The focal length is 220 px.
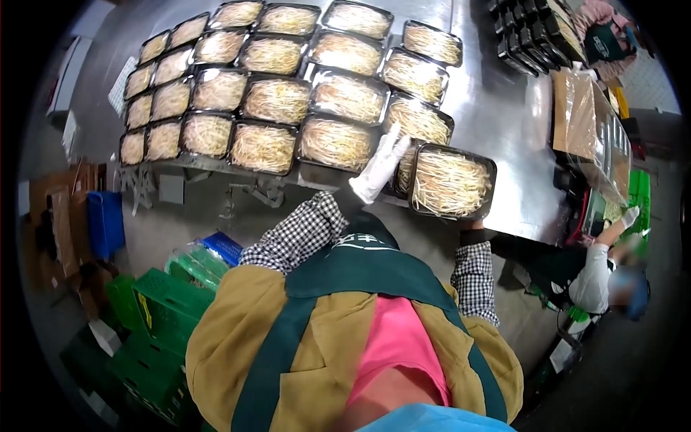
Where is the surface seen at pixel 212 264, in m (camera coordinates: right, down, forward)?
(-0.775, 0.244, 0.989)

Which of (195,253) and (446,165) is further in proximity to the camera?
(195,253)

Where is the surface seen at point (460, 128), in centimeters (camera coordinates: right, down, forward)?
(31.6, -27.8, 58.8)

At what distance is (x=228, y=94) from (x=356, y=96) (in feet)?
1.10

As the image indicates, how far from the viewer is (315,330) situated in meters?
0.16

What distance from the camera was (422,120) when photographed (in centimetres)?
49.6

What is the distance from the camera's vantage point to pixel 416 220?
1.41m

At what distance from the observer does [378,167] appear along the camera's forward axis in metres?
0.35

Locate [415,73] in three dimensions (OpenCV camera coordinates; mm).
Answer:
(149, -371, 466)

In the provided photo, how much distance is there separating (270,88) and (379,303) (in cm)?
52.0

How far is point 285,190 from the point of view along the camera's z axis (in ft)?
4.44

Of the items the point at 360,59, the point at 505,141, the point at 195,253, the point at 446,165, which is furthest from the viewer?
the point at 195,253

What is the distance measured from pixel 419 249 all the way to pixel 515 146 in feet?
3.25

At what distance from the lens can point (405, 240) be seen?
1393 millimetres

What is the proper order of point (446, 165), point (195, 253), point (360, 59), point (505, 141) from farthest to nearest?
point (195, 253)
point (505, 141)
point (360, 59)
point (446, 165)

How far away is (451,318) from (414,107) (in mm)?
470

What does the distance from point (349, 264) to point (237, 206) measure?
1332mm

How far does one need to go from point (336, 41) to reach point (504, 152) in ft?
1.98

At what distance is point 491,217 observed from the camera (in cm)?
68.2

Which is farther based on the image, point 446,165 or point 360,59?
point 360,59

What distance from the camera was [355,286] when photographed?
0.25m

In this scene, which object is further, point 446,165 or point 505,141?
point 505,141

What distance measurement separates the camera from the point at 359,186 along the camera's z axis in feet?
1.18
